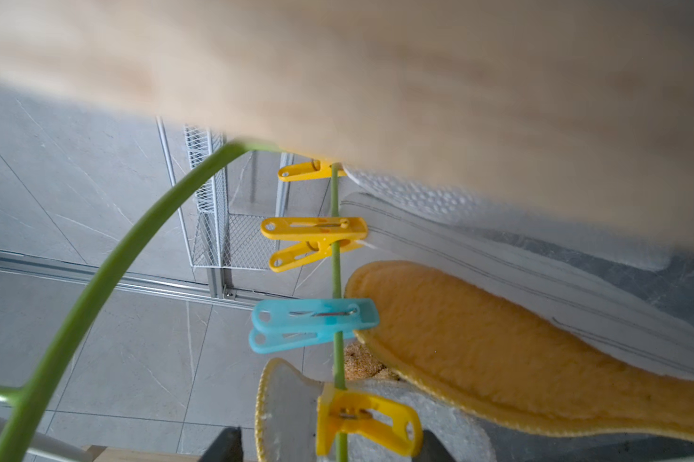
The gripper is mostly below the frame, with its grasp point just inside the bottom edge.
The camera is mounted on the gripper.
[INFO] fingertips to the yellow clip at pixel x=366, y=422: 2.3 cm
